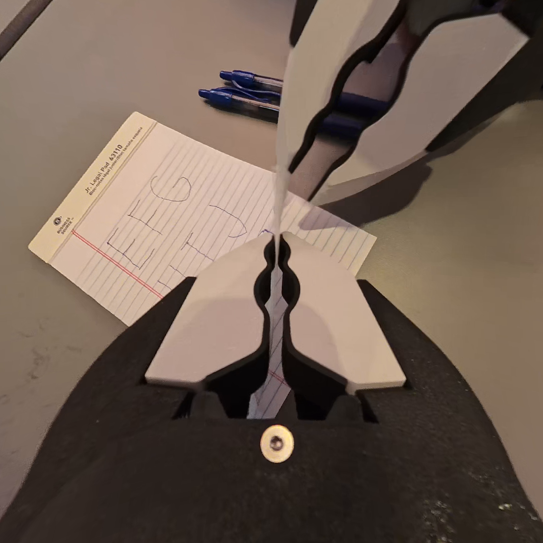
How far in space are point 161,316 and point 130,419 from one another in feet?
0.10

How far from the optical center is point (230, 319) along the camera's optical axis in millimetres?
81

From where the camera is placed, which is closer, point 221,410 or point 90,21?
point 221,410

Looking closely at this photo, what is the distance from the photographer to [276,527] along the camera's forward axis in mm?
43

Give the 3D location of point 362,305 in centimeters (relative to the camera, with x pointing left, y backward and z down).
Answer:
(-2.9, -8.6, 1.0)

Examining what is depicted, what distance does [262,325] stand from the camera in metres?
0.08

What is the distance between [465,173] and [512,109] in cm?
5.7

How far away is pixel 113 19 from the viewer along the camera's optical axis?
0.23 meters

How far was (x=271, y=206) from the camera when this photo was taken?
0.18 m

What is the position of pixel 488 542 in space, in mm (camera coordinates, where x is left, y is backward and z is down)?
(-32, -41, 39)

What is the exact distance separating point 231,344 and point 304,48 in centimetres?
11.4

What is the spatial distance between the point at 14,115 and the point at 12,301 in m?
0.16

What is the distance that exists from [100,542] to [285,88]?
14.0 centimetres

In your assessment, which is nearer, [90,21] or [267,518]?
[267,518]

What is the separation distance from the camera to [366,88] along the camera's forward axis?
0.610 ft

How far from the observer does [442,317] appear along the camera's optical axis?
155 millimetres

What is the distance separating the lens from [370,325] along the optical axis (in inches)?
3.11

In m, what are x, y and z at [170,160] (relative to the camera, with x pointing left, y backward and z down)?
(0.072, -0.195, -0.081)

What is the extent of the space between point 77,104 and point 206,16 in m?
0.13

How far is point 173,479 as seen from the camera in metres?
0.05
